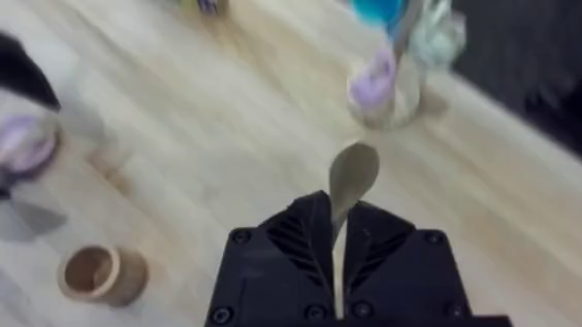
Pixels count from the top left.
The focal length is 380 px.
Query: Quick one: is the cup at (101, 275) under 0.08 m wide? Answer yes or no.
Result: yes
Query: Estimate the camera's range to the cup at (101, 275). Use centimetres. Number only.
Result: 38.9
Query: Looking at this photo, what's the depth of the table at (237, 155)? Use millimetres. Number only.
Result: 477
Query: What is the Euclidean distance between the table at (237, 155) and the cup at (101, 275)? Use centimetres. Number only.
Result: 19.7
